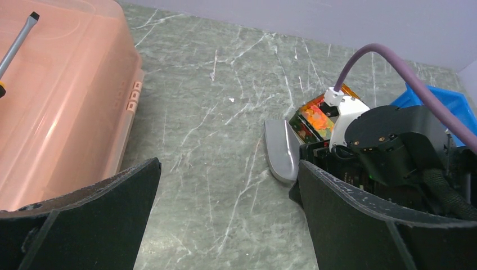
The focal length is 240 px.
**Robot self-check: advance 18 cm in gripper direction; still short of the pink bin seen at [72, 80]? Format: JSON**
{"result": false}

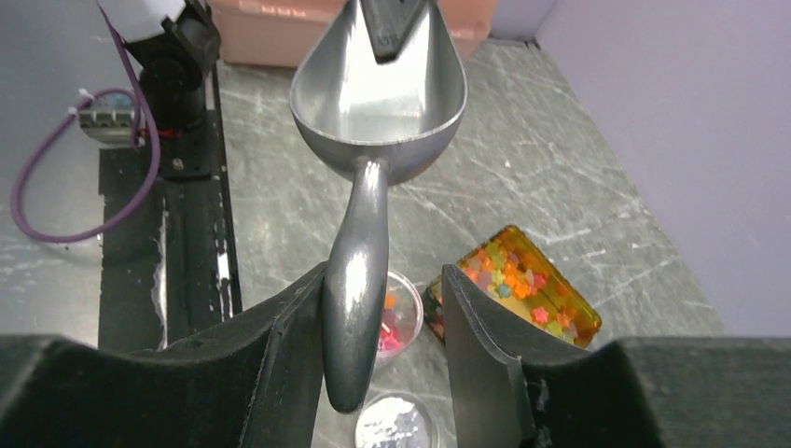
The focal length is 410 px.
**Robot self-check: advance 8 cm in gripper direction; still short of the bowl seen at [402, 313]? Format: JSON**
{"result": true}

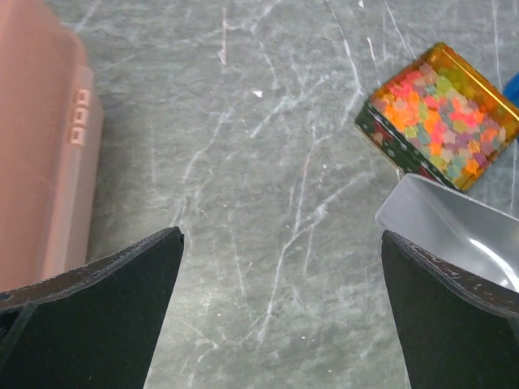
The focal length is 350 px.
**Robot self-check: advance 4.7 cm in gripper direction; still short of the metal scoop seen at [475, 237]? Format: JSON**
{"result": true}

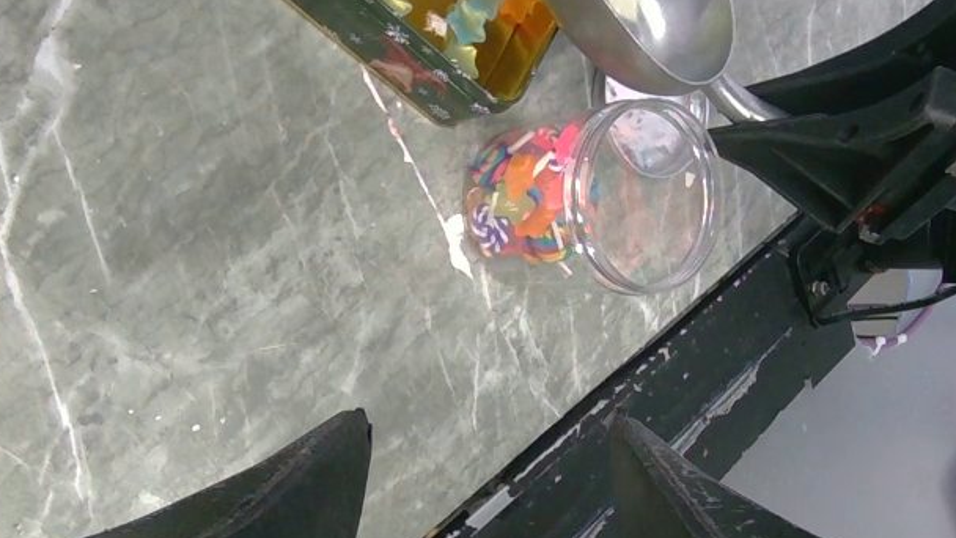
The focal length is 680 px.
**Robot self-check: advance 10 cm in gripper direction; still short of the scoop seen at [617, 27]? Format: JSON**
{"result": true}

